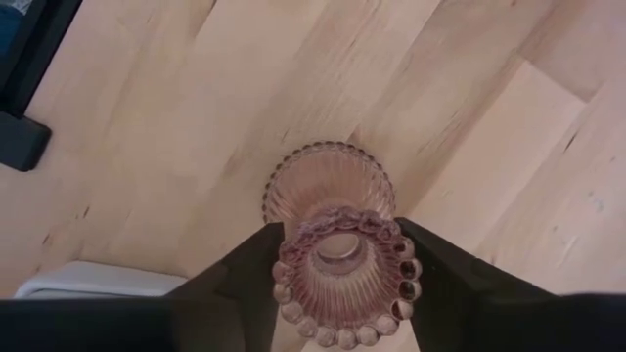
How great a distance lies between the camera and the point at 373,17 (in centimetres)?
15.6

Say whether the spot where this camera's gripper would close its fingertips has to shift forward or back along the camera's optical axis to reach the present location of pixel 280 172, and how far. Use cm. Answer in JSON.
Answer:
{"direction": "forward", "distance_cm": 5.0}

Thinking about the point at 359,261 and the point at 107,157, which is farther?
the point at 107,157

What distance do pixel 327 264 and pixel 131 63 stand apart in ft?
0.469

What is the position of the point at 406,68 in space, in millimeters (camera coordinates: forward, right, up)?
(160, 48, 55)

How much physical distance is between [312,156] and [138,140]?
0.092m

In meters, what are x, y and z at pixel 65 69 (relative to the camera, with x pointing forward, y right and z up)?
(0.161, -0.125, 0.055)

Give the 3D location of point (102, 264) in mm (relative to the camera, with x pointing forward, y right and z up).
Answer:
(175, -116, -48)

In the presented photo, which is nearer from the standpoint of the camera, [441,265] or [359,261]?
[441,265]

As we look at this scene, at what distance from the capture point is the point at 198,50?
6.27 inches

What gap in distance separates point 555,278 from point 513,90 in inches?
4.20

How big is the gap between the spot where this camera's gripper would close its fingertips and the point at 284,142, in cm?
7.2

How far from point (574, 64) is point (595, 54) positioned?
0.011m

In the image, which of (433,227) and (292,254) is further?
(433,227)

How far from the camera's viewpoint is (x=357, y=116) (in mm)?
163

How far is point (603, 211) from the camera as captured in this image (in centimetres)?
17.0

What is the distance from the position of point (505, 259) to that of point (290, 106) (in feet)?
0.470

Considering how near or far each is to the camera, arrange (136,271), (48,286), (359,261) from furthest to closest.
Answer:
(136,271), (48,286), (359,261)

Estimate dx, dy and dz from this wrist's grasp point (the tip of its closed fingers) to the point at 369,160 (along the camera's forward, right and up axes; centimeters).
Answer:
(5.4, 1.9, 2.7)

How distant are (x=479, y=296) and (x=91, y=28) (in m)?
0.198

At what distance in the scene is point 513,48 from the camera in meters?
0.158

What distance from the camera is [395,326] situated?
8.1cm

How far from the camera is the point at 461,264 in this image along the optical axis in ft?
0.239

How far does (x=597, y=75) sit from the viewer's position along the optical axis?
0.524 ft

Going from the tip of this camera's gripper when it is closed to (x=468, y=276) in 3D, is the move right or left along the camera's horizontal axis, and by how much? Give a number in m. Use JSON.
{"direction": "right", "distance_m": 0.023}

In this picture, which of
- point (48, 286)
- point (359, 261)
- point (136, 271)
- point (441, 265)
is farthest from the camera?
point (136, 271)

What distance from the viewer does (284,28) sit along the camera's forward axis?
0.157 meters
